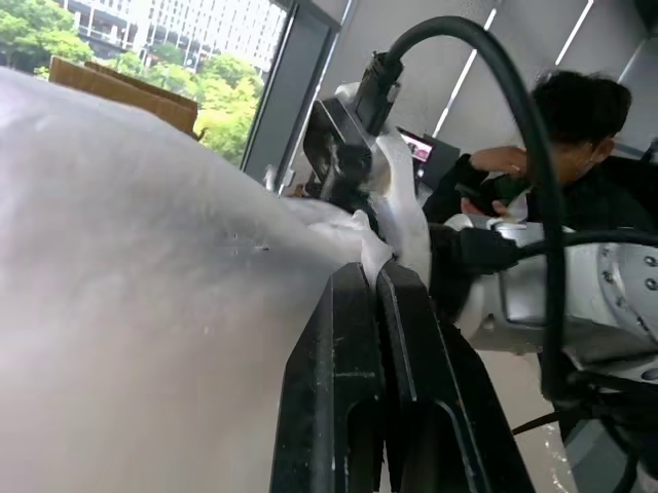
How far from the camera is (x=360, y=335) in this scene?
0.07 meters

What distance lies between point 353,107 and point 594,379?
0.529 ft

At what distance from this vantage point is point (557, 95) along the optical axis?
0.89 meters

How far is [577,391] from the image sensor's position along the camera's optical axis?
18.5 centimetres

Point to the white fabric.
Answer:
(361, 241)

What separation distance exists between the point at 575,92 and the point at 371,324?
1.03 metres

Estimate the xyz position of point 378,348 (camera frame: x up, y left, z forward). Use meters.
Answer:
(-0.016, -0.008, 0.064)

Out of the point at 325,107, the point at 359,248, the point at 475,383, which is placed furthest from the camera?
the point at 325,107

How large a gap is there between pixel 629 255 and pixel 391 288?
0.512 ft

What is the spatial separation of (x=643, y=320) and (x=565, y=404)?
5.1 cm

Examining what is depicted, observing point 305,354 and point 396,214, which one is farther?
point 396,214

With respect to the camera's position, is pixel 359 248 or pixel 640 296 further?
pixel 640 296

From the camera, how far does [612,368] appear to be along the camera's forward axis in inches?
7.23

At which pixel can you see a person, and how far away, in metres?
(576, 134), 0.883 metres

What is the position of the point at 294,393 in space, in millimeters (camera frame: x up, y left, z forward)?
(-22, 5, 62)

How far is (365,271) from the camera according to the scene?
0.09 meters

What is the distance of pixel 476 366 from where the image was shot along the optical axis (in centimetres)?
6.3

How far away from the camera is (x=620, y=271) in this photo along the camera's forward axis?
0.579 ft

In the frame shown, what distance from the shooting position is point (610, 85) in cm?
87.8
